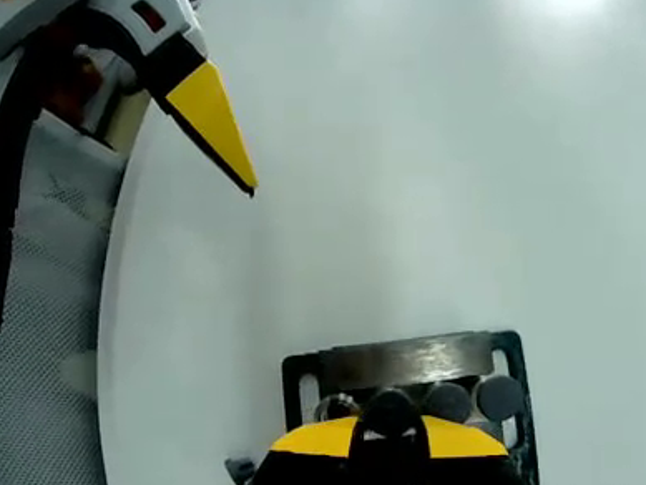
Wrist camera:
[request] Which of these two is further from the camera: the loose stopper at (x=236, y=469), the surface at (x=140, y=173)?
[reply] The surface at (x=140, y=173)
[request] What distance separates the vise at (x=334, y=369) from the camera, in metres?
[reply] 0.151m
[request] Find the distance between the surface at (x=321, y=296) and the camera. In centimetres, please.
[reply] 21.2cm
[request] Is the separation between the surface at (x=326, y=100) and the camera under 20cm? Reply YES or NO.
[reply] NO
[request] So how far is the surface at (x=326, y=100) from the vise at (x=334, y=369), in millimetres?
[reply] 217mm
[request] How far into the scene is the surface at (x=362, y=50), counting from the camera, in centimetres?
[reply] 30.1cm
